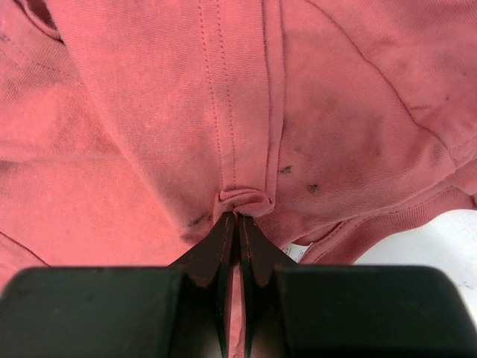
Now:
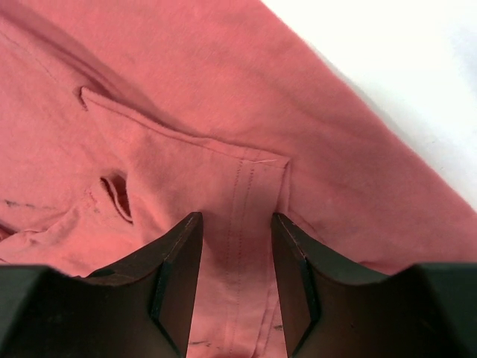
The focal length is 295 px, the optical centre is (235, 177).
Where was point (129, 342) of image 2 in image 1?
on the gripper
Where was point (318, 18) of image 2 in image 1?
out of view
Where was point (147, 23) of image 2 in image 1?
out of view
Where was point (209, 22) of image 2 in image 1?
out of view
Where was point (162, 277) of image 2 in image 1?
on the gripper
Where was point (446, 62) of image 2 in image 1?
out of view
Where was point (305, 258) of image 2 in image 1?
on the gripper
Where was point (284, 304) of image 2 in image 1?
on the gripper
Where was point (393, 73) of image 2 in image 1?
out of view
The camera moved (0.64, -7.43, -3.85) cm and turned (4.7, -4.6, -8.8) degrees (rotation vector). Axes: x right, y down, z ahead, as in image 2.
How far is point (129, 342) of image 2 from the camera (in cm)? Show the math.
Same point in image 1: it moves with the camera, so can't triangulate
Depth by eye ≈ 6.2 cm
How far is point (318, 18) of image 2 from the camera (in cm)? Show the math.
Same point in image 1: out of view, so can't triangulate
Depth by eye ≈ 12.3 cm
